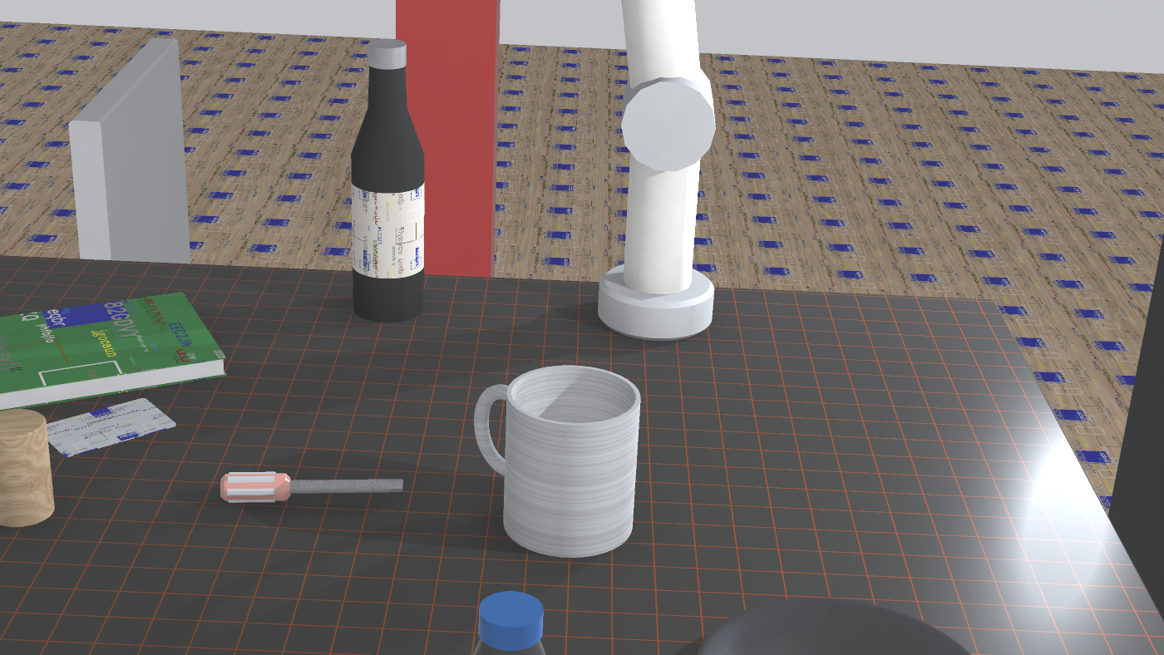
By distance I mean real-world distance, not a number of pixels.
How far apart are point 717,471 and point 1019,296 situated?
2852 mm

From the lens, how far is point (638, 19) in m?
1.315

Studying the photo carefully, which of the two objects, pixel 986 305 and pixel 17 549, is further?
pixel 986 305

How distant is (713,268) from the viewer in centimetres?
397.0

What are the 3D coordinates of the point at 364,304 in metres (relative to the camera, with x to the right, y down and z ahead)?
(-0.182, -0.019, 1.412)

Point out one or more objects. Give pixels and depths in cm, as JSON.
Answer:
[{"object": "screwdriver", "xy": [284, 486], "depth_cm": 112.7}, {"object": "bottle", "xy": [387, 196], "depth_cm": 136.7}]

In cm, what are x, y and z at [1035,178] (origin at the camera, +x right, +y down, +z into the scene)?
(126.3, -41.6, 468.6)

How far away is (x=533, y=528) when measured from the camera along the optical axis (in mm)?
1087

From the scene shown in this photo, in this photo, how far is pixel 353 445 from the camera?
1.214 m

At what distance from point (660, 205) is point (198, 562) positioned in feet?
1.640

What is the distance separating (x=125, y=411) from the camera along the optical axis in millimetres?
1245

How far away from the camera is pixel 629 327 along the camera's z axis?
1400 millimetres

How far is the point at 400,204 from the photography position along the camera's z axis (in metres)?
1.372

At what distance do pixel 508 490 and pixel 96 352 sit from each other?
0.395 metres

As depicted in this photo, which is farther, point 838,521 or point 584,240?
point 584,240

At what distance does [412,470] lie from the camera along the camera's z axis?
1.185 metres

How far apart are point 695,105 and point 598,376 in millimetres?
298

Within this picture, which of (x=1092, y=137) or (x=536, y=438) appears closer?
(x=536, y=438)
